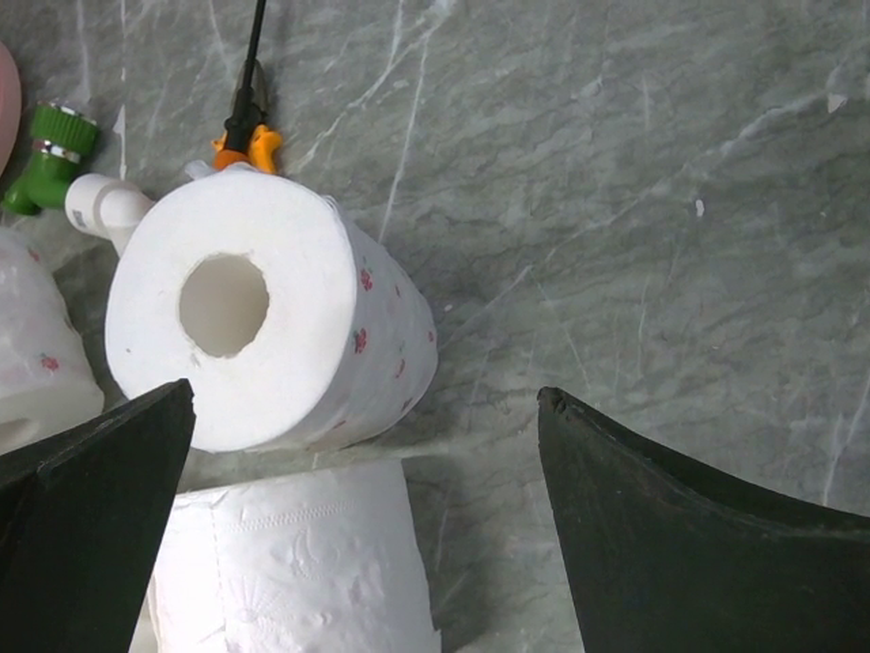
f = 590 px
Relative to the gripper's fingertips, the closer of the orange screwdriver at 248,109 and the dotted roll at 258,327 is the dotted roll.
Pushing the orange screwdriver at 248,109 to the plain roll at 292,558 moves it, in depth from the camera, closer
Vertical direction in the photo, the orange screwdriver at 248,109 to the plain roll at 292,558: down.
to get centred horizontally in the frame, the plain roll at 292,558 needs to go right.
